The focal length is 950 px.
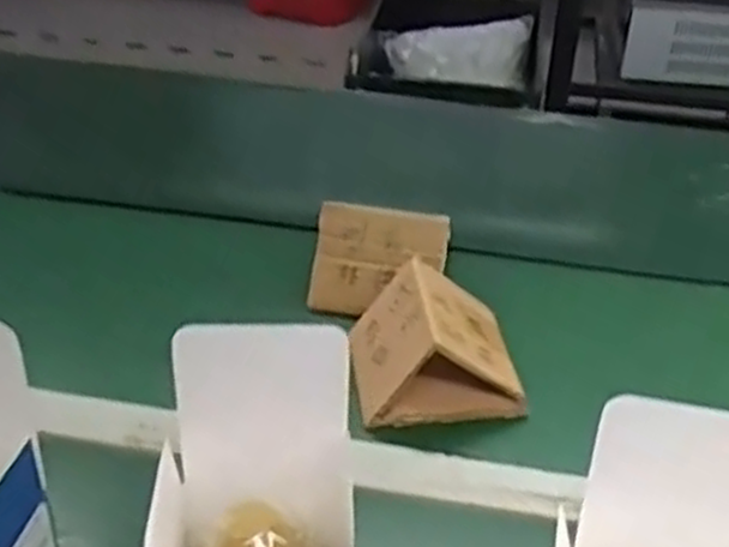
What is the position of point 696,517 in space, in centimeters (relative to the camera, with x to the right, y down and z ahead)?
(14.4, 10.6, 40.9)

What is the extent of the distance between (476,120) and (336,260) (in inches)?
19.26

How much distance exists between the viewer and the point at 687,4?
214.9cm

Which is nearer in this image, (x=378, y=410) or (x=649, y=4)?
(x=378, y=410)

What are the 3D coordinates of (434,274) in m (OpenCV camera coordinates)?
(0.051, 0.000, 0.693)

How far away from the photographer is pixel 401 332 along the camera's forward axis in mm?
665

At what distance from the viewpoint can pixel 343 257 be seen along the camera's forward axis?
74.2cm

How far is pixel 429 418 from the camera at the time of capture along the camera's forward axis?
0.66m

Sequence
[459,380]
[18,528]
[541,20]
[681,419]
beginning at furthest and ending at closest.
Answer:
[541,20], [459,380], [18,528], [681,419]

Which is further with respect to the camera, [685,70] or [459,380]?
[685,70]

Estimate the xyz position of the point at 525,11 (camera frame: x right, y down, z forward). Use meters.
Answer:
(0.463, -0.751, 2.715)

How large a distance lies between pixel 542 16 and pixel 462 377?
2.26m

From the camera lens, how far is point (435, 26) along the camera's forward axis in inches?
112.90

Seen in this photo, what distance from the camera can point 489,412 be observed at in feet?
2.14

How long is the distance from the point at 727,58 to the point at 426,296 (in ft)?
5.74

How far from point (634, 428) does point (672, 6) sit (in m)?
1.97

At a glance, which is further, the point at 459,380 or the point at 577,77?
the point at 577,77

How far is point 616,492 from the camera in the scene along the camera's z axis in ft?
1.35

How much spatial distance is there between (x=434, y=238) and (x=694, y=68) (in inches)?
65.96

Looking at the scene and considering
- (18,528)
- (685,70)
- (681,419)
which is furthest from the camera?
(685,70)

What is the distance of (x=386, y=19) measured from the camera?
2809mm

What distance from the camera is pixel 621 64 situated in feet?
7.36

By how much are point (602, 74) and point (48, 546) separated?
2080 millimetres
